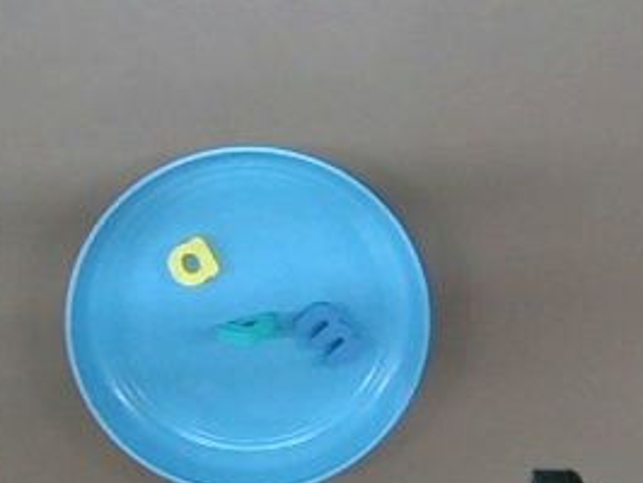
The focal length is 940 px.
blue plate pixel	(228, 406)
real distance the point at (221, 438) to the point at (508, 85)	0.26 metres
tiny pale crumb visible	no
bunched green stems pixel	bunched green stems not visible
